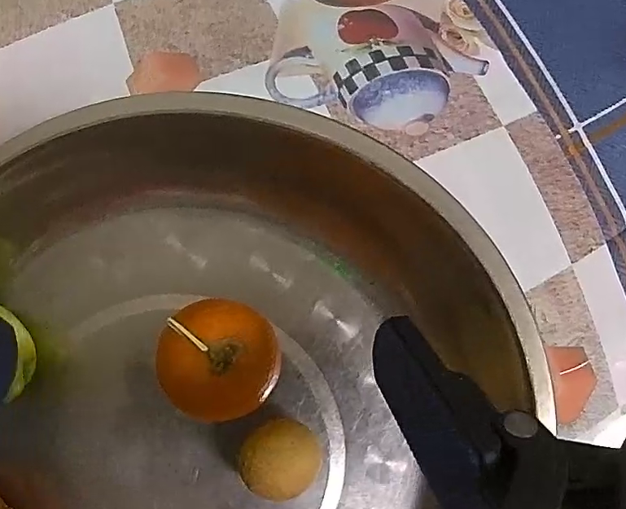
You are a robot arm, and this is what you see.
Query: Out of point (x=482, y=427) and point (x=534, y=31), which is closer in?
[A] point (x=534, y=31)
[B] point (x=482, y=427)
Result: B
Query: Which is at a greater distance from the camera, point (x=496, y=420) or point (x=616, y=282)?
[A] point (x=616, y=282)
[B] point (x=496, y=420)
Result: A
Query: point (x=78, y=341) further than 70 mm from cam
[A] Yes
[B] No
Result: A
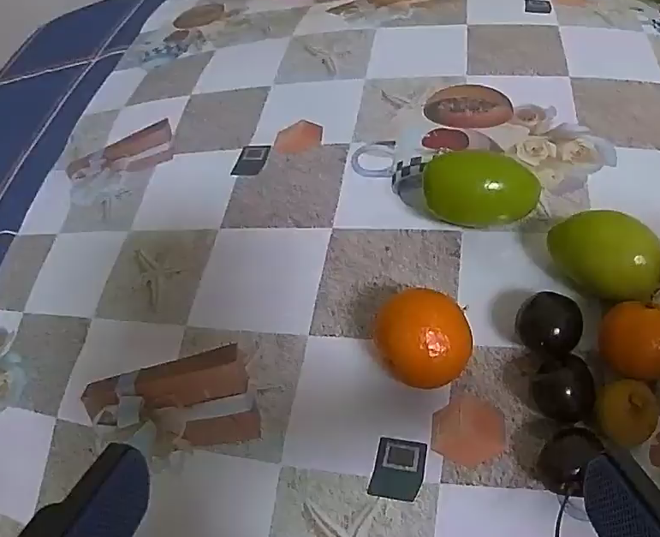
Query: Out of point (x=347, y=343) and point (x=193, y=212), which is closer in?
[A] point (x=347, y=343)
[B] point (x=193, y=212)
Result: A
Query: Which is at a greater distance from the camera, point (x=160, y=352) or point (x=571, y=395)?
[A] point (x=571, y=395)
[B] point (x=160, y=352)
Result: B
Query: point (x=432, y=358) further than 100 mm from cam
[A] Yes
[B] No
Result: A
